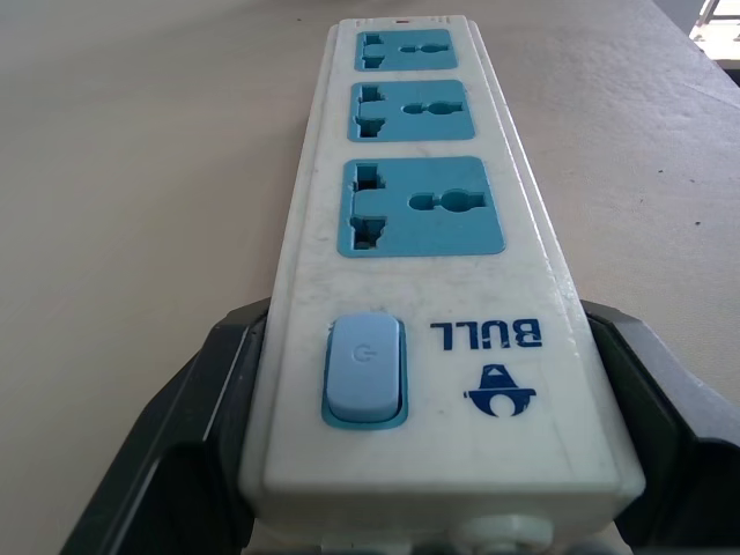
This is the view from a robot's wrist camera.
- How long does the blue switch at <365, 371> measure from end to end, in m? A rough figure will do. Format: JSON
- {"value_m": 0.02}
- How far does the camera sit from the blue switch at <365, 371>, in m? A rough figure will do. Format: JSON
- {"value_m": 0.07}
